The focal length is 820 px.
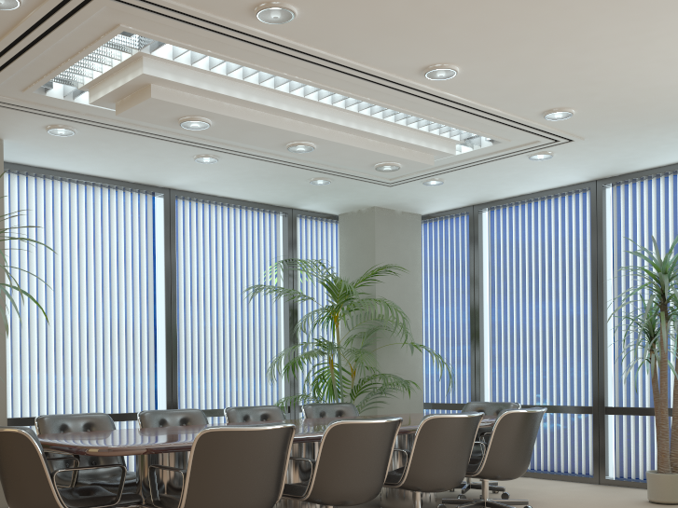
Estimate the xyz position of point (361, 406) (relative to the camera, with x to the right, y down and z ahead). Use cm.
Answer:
(24, 162, 867)

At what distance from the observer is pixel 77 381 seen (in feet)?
25.0

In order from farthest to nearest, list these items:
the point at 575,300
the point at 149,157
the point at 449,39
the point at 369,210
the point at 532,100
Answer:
1. the point at 369,210
2. the point at 575,300
3. the point at 149,157
4. the point at 532,100
5. the point at 449,39

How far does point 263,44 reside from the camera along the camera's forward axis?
4.94 meters

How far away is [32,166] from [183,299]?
6.52ft

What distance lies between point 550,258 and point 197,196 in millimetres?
3796

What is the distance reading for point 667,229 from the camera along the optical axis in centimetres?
806

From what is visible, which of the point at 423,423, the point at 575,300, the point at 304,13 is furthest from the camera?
the point at 575,300

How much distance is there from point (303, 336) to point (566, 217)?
3.17m

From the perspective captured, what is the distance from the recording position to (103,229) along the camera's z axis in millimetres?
7998

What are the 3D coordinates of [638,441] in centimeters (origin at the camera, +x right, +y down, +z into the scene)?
(293, 183, 799)

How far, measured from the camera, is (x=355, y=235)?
31.9ft

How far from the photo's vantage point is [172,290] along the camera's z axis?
8.34m

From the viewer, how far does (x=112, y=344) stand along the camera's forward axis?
7894mm

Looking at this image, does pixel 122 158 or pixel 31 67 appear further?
pixel 122 158

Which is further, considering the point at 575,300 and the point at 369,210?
the point at 369,210

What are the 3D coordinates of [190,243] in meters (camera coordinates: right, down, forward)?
(-1.57, -0.11, 8.74)

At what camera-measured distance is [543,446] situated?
866 centimetres

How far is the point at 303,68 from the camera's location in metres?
5.37

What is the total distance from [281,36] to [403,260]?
5.18m

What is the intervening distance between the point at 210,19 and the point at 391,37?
3.41 feet

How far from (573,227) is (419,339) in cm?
221

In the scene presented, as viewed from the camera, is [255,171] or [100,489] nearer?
[100,489]
